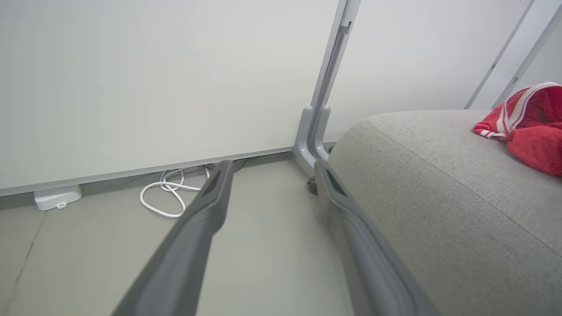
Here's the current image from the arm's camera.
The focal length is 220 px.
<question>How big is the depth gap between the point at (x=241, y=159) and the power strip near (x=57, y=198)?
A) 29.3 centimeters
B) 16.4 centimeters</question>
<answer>A</answer>
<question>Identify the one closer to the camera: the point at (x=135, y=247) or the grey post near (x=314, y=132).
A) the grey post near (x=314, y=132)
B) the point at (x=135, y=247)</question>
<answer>B</answer>
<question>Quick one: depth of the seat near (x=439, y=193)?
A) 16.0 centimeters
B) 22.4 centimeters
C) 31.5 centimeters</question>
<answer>C</answer>
